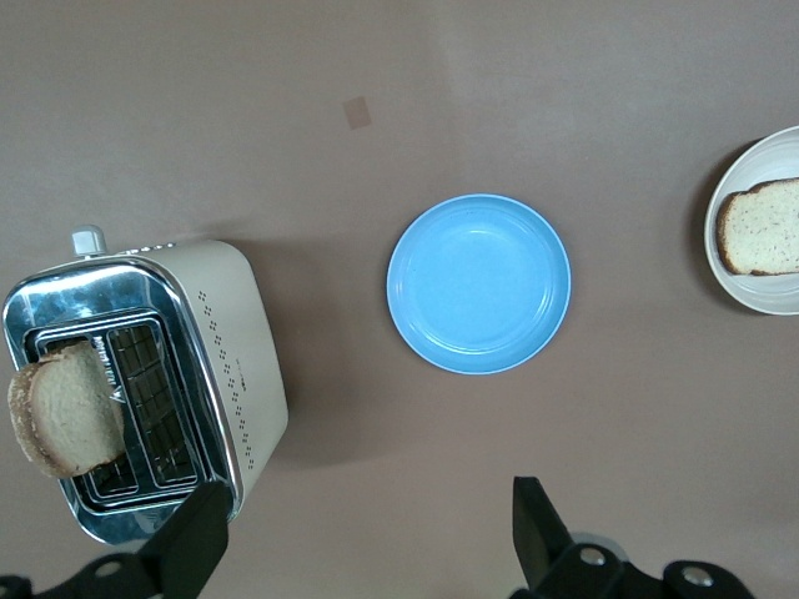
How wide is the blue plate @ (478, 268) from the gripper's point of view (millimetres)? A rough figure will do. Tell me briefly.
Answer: Width-wise, the blue plate @ (478, 268) comes in at 199mm.
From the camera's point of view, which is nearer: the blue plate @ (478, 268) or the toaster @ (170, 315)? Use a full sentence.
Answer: Out of the blue plate @ (478, 268) and the toaster @ (170, 315), closest to the camera is the toaster.
